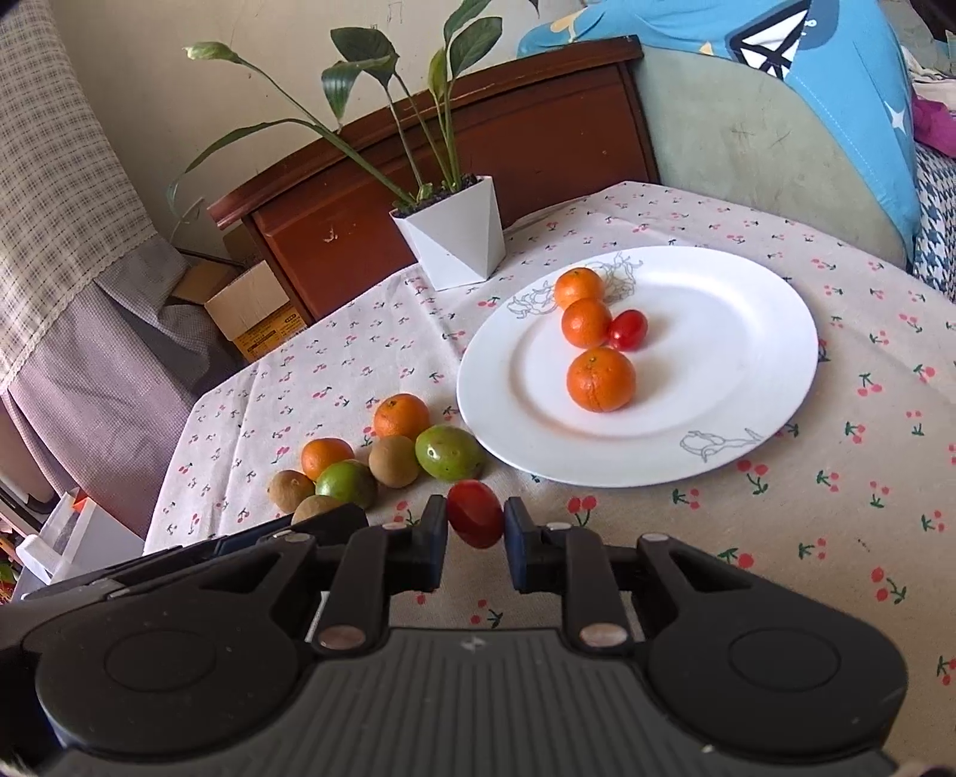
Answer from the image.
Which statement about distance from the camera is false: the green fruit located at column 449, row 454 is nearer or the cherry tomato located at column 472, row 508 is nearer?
the green fruit is nearer
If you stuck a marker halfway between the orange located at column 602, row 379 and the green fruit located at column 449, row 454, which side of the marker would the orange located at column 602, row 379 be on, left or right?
right
